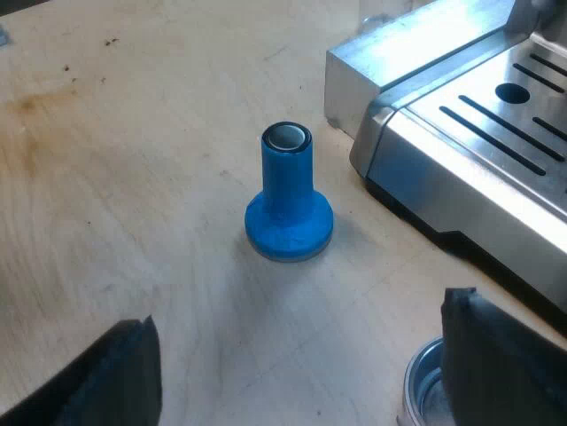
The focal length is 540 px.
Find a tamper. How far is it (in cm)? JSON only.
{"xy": [287, 209], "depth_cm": 28.3}
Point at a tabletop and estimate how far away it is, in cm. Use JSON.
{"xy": [106, 160], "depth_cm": 35.7}
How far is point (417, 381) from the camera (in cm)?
21.9
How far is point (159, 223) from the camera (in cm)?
32.1
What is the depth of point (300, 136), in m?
0.263
